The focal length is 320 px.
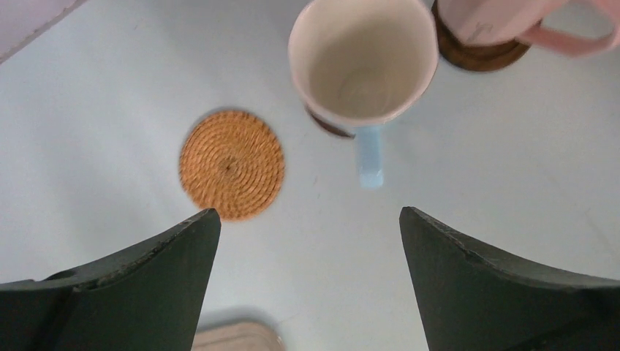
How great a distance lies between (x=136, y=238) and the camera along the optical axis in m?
0.332

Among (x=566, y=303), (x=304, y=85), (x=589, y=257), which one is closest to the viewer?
(x=566, y=303)

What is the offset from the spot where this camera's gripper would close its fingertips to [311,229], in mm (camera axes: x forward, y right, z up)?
(154, 0, -33)

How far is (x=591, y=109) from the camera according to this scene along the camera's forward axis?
0.865 ft

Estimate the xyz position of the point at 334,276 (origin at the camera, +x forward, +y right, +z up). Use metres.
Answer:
(0.301, 0.021, -0.096)

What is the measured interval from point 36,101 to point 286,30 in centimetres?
29.2

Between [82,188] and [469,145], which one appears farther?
[82,188]

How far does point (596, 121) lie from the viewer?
26.3 centimetres

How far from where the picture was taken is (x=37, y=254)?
35.2cm

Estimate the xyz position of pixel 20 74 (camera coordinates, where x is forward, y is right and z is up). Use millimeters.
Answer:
(350, -327, 114)

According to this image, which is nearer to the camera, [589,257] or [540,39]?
[540,39]

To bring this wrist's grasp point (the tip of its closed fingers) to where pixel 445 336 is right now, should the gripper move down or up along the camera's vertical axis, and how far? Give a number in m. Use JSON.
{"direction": "down", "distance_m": 0.033}

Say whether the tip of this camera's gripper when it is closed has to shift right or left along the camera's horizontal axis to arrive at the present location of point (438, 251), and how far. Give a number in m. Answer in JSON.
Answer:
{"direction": "right", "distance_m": 0.044}

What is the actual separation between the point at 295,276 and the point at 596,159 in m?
0.285

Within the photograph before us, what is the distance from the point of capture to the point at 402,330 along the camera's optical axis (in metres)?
0.293

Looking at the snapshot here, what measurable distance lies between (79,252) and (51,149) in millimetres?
118

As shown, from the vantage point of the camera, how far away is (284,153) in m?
0.305

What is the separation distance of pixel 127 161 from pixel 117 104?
63 millimetres

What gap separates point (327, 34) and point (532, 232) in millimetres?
243

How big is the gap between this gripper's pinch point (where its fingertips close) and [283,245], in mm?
168

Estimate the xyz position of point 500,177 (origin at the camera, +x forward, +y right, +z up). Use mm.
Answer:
(276, 166, -1)

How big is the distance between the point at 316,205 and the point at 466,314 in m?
0.219

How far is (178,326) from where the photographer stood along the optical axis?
0.103 meters

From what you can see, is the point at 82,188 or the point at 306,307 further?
the point at 82,188

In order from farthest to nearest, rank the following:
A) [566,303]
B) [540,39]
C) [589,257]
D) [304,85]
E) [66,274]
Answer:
[589,257] > [540,39] > [304,85] > [66,274] > [566,303]

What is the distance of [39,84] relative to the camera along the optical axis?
34.6 centimetres

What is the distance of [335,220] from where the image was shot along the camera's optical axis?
11.79 inches
